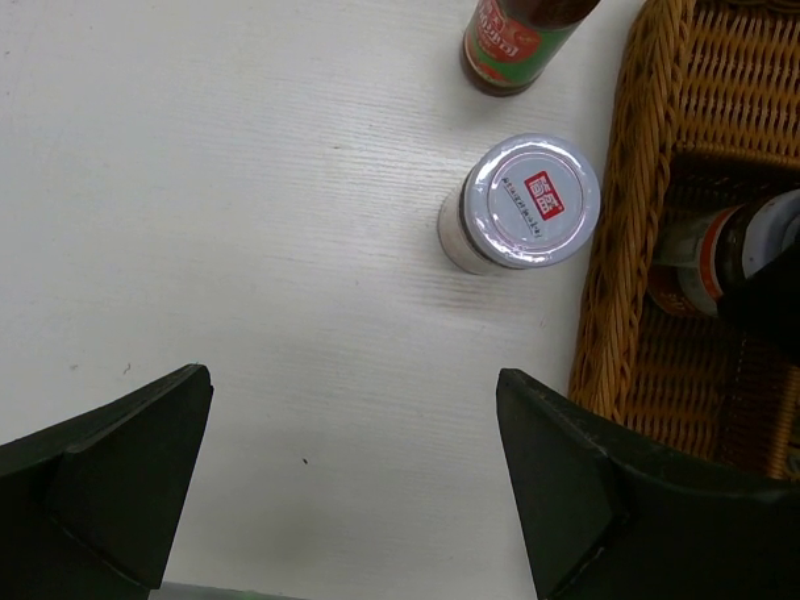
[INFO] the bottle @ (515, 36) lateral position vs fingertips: 7.7 centimetres right.
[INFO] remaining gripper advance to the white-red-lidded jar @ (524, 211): 10.6 centimetres.
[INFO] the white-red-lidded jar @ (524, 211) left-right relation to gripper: Right.
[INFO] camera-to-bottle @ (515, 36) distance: 25.6 centimetres.
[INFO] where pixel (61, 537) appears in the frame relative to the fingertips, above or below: Below.
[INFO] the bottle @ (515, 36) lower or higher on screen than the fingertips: Higher.
